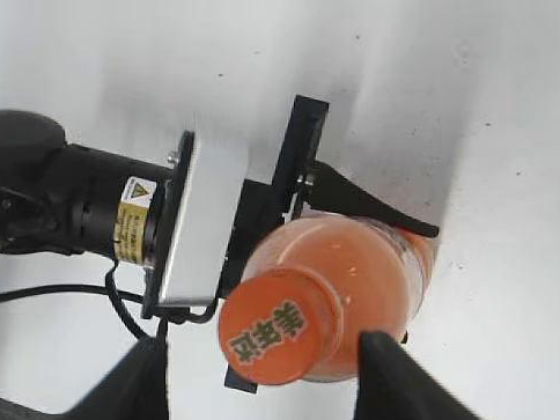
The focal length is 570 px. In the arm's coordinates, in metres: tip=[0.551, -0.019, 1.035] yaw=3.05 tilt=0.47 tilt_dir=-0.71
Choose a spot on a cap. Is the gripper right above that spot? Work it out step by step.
Cap: at (271, 326)
Going straight down, the gripper lands at: (296, 344)
Offset right in the image ≈ -0.007 m
Offset up in the image ≈ 0.004 m
Image right, in the arm's axes = (cos(yaw), sin(yaw)) = (cos(3.05), sin(3.05)) = (-0.996, 0.091)
Image up, in the arm's axes = (-sin(yaw), cos(yaw)) = (-0.091, -0.996)
Move = offset right · image right + offset up · image up = -0.007 · (-0.996, 0.091) + 0.004 · (-0.091, -0.996) = (0.007, -0.005) m
New position = tip + move = (0.551, -0.019) + (0.007, -0.005) = (0.558, -0.024) m
Distance to move = √(0.007² + (-0.005)²) = 0.009 m
Lined up (within 0.02 m)? 0.009 < 0.02, so yes
